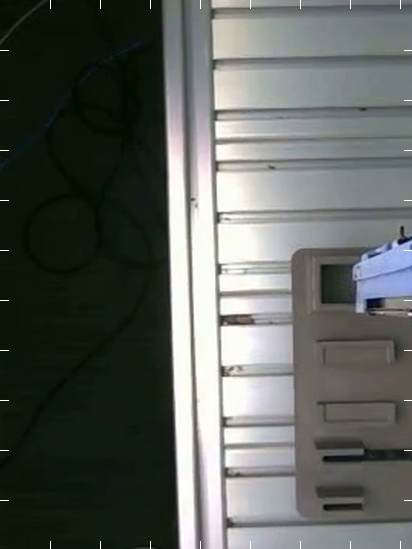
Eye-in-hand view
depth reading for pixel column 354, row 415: 443 mm.
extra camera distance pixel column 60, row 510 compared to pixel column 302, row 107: 847 mm.
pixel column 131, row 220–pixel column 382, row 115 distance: 911 mm.
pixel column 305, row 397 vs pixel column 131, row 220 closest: Pixel column 305, row 397.
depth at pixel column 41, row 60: 1360 mm.
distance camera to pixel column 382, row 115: 467 mm.
